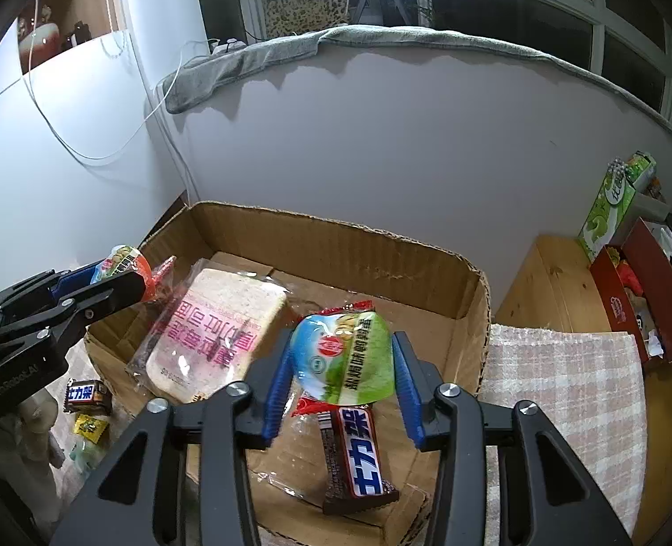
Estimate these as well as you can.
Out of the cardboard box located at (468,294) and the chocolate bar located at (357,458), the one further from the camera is the cardboard box.
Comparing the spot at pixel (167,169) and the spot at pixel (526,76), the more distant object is the spot at pixel (167,169).
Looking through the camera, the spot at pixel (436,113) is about 42.0 cm away.
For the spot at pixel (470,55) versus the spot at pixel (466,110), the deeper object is the spot at pixel (466,110).
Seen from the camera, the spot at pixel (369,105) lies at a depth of 43.8 cm.
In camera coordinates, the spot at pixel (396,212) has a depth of 61.4 cm.
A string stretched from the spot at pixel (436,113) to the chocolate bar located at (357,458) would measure 52.3 cm.
